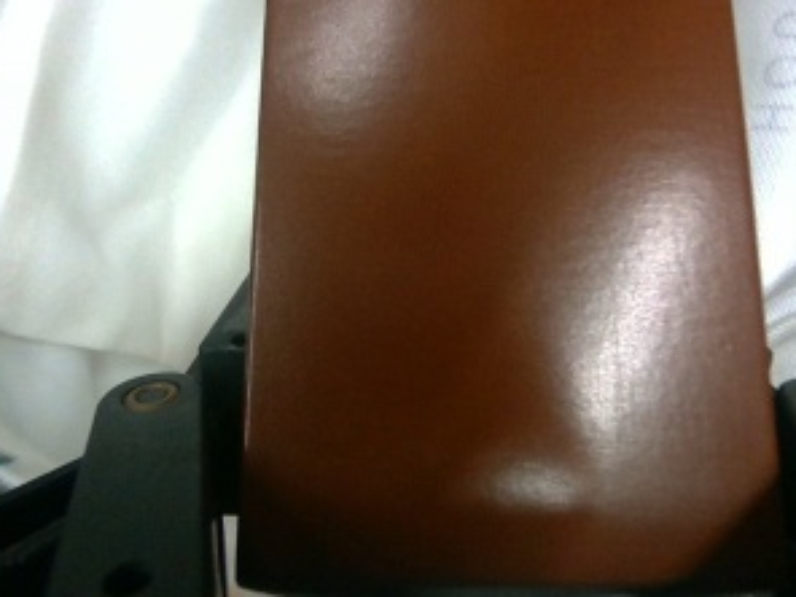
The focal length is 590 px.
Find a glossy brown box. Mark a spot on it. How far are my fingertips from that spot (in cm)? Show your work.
Where the fingertips would meet: at (453, 313), depth ≈ 11.4 cm
Glossy brown box: at (512, 431), depth ≈ 6.9 cm
Forward = object depth - fingertip depth = 6.9 - 11.4 = -4.5 cm
Right of the fingertips ≈ 0.3 cm
Down from the fingertips ≈ 1.1 cm
Total distance = sqrt(forward^2 + right^2 + down^2) = sqrt((-4.5)^2 + 0.3^2 + 1.1^2) = 4.6 cm
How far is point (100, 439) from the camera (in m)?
0.07
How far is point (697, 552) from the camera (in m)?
0.07
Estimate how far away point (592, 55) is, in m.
0.08
